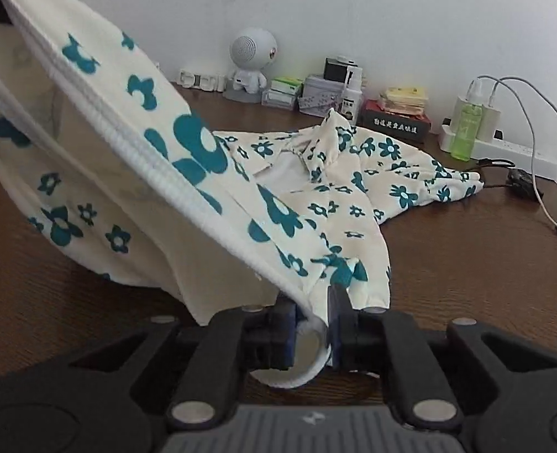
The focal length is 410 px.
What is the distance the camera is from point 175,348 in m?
0.084

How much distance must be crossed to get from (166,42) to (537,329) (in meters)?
0.788

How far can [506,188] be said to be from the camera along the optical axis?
0.495 meters

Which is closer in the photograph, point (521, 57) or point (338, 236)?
point (338, 236)

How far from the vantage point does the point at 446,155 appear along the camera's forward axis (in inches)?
23.06

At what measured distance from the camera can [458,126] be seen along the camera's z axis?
56.8 centimetres

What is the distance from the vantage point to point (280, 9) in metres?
0.673

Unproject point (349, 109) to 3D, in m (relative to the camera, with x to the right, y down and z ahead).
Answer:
(0.111, -0.184, 0.628)

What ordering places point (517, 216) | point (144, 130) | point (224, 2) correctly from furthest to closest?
point (224, 2)
point (517, 216)
point (144, 130)

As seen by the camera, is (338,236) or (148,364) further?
(338,236)

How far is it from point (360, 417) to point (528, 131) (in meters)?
0.768

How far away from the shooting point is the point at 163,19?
2.395 feet

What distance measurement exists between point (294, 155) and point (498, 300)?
0.826 ft

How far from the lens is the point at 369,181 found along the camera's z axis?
1.334ft

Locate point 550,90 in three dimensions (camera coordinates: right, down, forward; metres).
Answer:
(0.494, -0.241, 0.605)

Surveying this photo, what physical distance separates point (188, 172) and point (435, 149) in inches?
22.73

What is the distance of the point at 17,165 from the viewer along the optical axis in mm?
139

